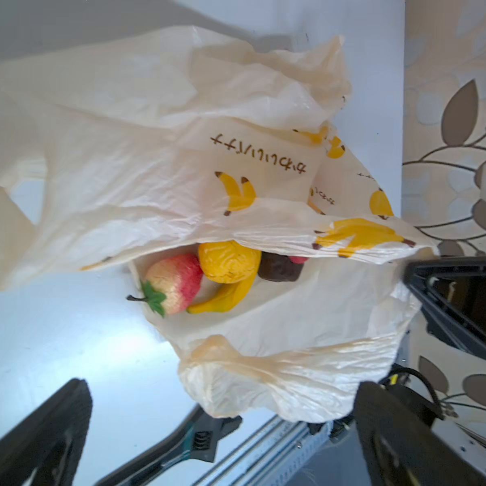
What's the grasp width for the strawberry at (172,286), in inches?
I'd put it at 2.0in.
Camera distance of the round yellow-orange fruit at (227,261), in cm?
It's about 27.3cm away.
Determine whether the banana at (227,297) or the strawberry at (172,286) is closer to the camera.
The strawberry is closest.
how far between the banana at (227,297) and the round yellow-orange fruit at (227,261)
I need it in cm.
~6.1cm
